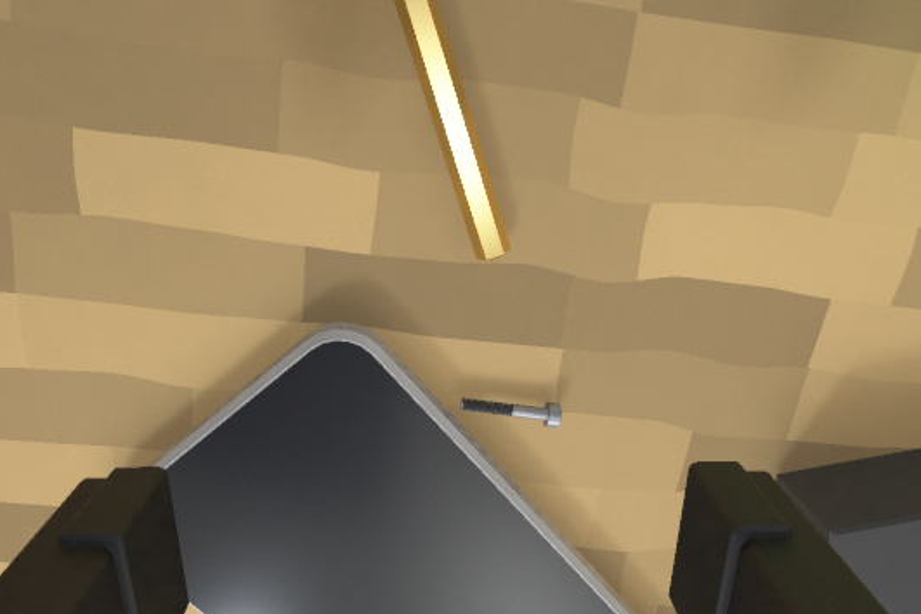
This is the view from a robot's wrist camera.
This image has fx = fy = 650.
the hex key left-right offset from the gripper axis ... Right: 0.005 meters.
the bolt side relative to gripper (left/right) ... Right.
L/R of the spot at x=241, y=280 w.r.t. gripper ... Left.
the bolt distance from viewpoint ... 0.145 meters.
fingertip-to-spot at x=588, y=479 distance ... 0.071 meters.
